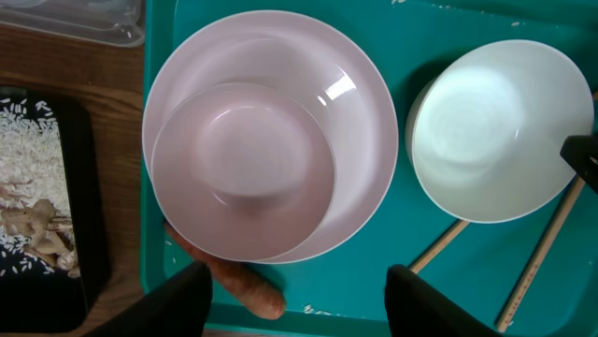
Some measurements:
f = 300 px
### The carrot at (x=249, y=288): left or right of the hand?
left

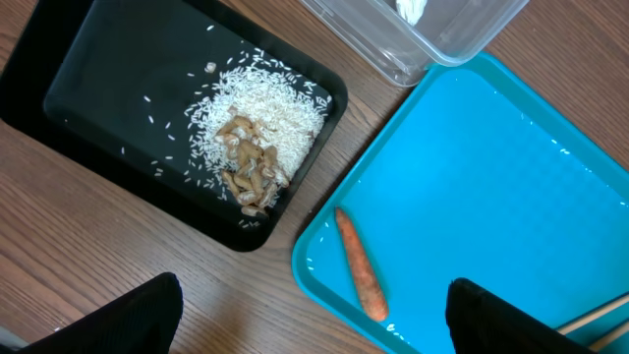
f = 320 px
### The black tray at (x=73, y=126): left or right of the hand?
left

